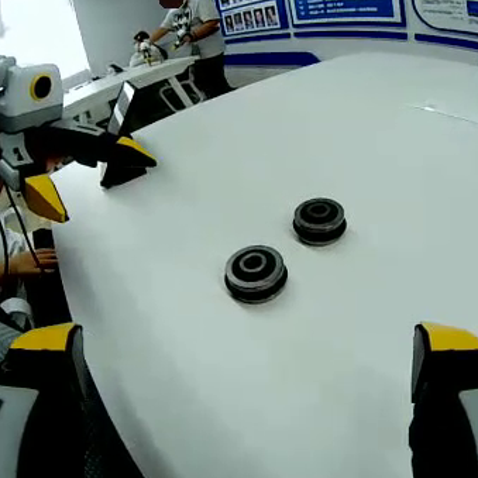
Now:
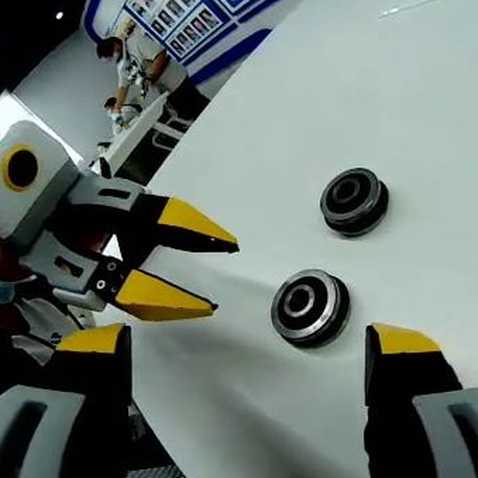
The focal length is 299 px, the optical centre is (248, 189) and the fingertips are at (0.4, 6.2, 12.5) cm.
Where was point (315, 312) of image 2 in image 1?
[260, 276]
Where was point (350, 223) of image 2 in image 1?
[309, 232]
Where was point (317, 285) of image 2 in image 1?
[270, 260]
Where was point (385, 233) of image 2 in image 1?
[335, 252]
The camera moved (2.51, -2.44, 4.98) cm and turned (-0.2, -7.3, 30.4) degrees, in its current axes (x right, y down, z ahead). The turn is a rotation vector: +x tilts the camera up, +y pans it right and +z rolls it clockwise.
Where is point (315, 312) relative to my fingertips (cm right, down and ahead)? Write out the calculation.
Match in image 1: (260, 276)
Lens distortion: too large to triangulate
Depth by eye ≈ 13.9 cm
Right of the camera ≈ 3.4 cm
Down from the camera ≈ 6.2 cm
From the fingertips = (right, down, depth) - fingertips = (3.4, 6.2, 13.9) - (0.4, 6.2, 12.5) = (3.0, 0.0, 1.4) cm
Between the fingers? maybe
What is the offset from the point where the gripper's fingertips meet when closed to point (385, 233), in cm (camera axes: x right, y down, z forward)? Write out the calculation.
Match in image 1: (335, 252)
Lens distortion: too large to triangulate
Depth by eye ≈ 16.3 cm
Right of the camera ≈ 8.1 cm
Down from the camera ≈ 2.6 cm
From the fingertips = (right, down, depth) - fingertips = (8.1, 2.6, 16.3) - (0.4, 6.2, 12.5) = (7.7, -3.6, 3.8) cm
Between the fingers? no
